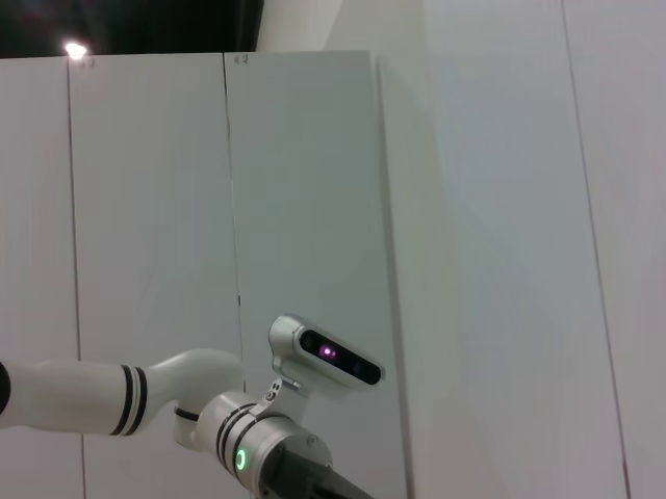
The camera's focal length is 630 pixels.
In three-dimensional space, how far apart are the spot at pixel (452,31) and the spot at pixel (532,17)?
~237mm
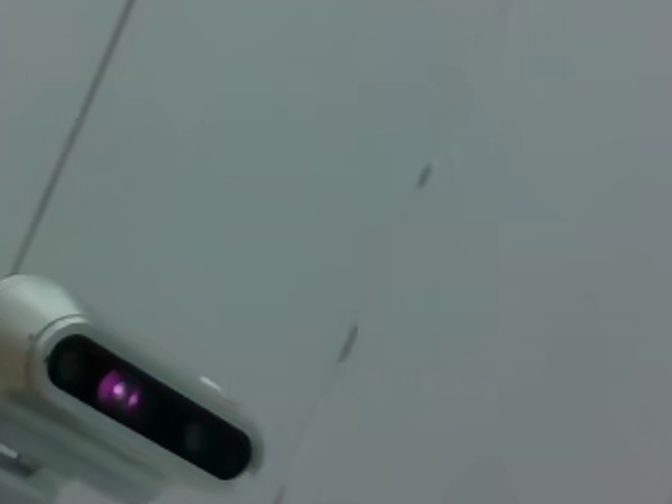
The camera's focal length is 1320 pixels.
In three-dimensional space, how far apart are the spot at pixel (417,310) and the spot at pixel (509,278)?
~91mm
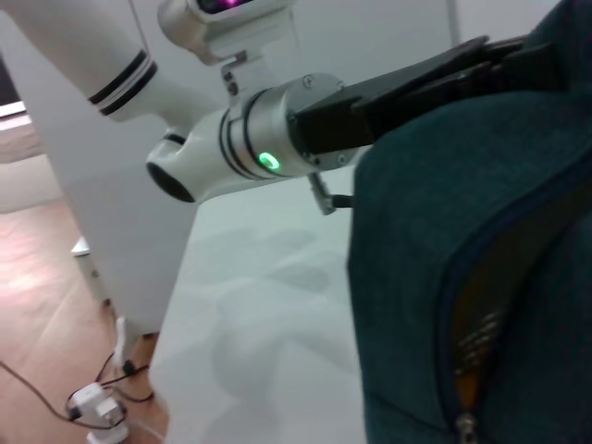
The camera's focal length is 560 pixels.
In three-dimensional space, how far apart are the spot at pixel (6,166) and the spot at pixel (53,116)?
~3346mm
